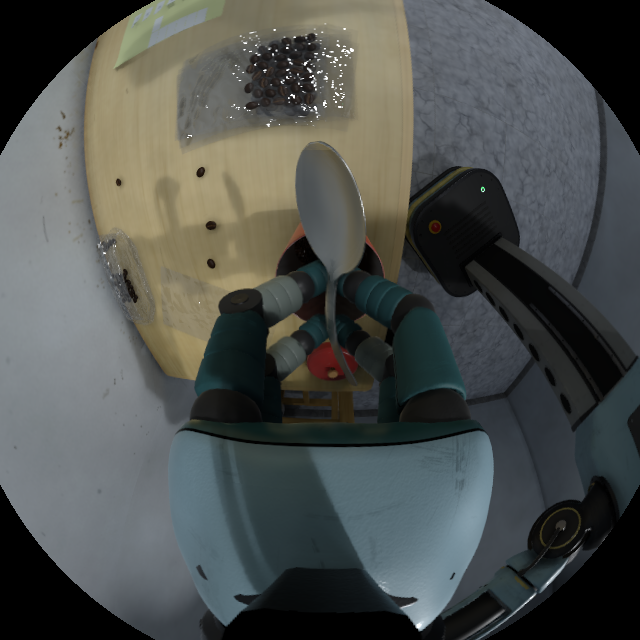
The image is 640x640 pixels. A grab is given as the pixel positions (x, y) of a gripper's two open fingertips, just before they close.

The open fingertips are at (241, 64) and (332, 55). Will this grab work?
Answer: Yes

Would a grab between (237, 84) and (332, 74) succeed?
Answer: Yes

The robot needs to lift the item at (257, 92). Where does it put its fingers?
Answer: [[240, 84], [328, 76]]

